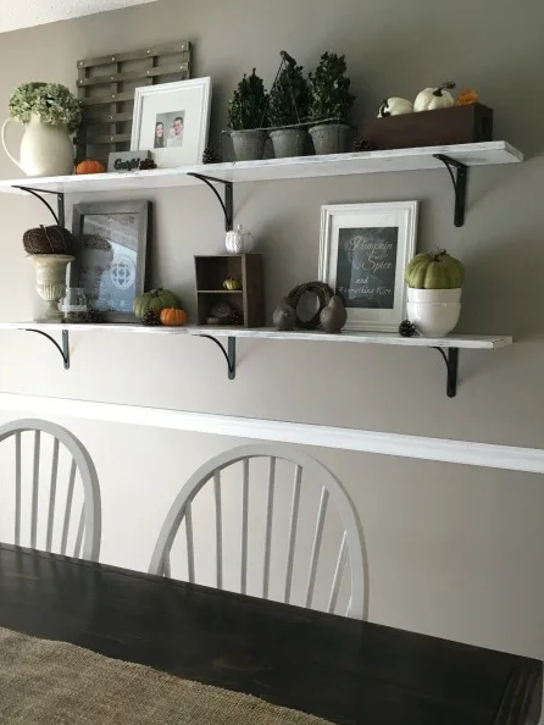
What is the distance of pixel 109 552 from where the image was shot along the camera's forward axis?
2695 mm

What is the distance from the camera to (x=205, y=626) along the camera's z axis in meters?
1.28

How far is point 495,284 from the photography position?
6.60ft

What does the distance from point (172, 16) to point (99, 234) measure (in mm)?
747

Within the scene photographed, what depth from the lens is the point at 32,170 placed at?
246 centimetres

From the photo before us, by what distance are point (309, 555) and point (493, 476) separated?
64 centimetres

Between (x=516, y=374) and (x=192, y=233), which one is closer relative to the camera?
(x=516, y=374)

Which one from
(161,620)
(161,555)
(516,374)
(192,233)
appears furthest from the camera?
(192,233)

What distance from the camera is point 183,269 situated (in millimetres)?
2451

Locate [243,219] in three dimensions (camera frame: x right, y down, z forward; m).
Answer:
(-0.09, -0.45, 2.34)

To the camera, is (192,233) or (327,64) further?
(192,233)

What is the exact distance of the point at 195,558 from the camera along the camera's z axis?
2522 mm

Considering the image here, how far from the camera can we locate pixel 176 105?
7.80ft

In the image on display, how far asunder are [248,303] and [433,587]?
1011 mm

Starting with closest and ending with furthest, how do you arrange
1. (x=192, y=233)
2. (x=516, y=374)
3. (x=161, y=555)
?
(x=161, y=555) < (x=516, y=374) < (x=192, y=233)

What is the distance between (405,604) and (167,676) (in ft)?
4.17

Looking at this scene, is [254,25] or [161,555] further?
[254,25]

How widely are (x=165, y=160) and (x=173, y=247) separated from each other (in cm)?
28

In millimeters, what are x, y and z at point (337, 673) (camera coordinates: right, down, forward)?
(102, 485, 1137)

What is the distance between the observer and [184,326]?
2.28 meters

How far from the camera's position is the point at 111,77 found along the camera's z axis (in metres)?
2.52

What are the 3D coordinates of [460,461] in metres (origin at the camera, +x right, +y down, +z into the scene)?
(0.54, 0.28, 2.09)

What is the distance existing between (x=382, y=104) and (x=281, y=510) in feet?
4.08
